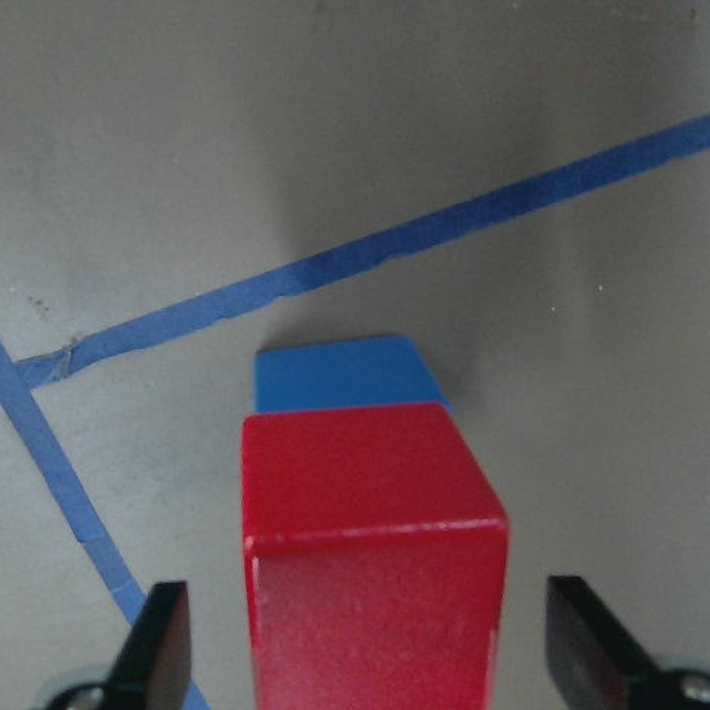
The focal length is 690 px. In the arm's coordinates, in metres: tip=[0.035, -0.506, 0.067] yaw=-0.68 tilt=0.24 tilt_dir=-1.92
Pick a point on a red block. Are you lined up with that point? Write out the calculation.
Red block: pixel (374, 524)
Where the gripper would land: (364, 602)
Offset right in the picture ~ -0.002 m
Offset up in the picture ~ 0.038 m
Picture right, in the arm's axes = (cos(yaw), sin(yaw)) = (cos(-0.68), sin(-0.68)) = (0.778, -0.629)
Picture up, in the arm's axes = (-sin(yaw), cos(yaw)) = (0.629, 0.778)
Move = offset right * picture right + offset up * picture up = -0.002 * (0.778, -0.629) + 0.038 * (0.629, 0.778) = (0.022, 0.031) m
Goal = tip + move = (0.035, -0.506) + (0.022, 0.031) = (0.057, -0.475) m
Length of the move = sqrt(0.022**2 + 0.031**2) = 0.038 m
Lined up (within 0.02 m)? 0.038 >= 0.02, so no
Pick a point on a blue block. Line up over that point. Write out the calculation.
Blue block: pixel (374, 370)
Where the gripper would land: (364, 602)
Offset right in the picture ~ 0.010 m
Offset up in the picture ~ 0.040 m
Picture right, in the arm's axes = (cos(yaw), sin(yaw)) = (cos(-0.68), sin(-0.68)) = (0.778, -0.629)
Picture up, in the arm's axes = (-sin(yaw), cos(yaw)) = (0.629, 0.778)
Move = offset right * picture right + offset up * picture up = 0.010 * (0.778, -0.629) + 0.040 * (0.629, 0.778) = (0.033, 0.025) m
Goal = tip + move = (0.035, -0.506) + (0.033, 0.025) = (0.068, -0.481) m
Length of the move = sqrt(0.033**2 + 0.025**2) = 0.041 m
Already lined up (within 0.02 m)? 0.041 >= 0.02, so no
